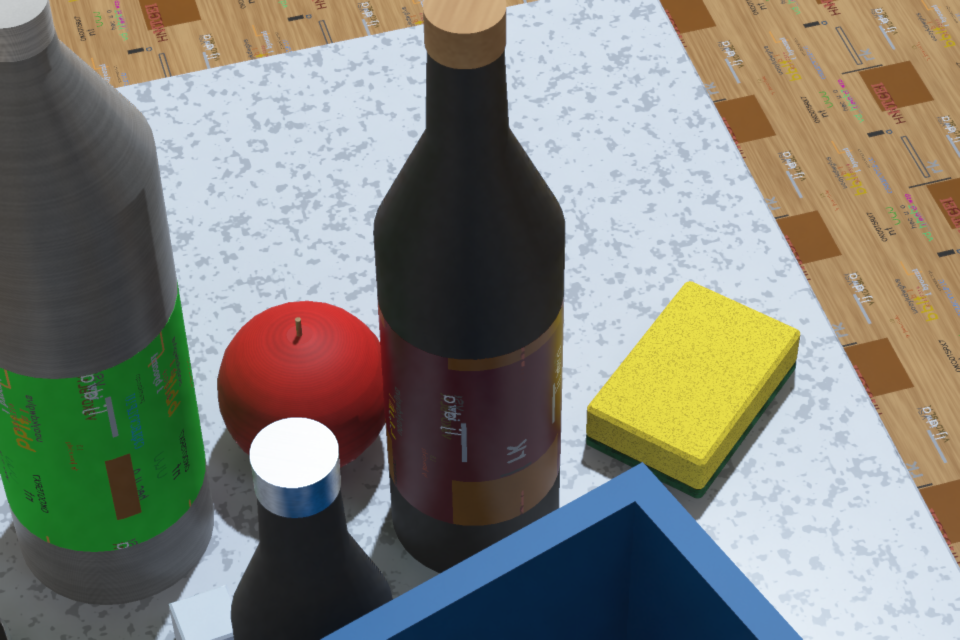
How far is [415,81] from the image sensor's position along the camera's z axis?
1.259m

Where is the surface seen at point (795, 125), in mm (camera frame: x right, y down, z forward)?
(280, -172, 2094)

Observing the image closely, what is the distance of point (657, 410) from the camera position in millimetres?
1073

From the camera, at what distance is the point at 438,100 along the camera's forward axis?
2.838 ft

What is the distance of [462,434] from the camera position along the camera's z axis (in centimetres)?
96.9

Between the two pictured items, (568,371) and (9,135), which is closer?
(9,135)

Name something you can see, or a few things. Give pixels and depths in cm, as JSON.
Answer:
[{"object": "sponge", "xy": [692, 388], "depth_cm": 108.1}]

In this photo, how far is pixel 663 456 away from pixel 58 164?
336 mm

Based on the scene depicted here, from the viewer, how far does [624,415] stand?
1071 mm

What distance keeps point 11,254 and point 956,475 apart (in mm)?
1117

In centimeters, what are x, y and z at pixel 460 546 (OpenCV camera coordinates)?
(-0.8, 9.9, 102.8)

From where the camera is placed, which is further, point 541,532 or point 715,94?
point 715,94

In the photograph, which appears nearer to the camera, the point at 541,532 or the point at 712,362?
the point at 541,532

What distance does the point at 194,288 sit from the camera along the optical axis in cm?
116.3

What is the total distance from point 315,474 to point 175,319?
0.584 feet

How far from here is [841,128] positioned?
82.33 inches

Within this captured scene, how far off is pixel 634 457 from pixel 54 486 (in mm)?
267

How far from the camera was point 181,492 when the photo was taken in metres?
1.011
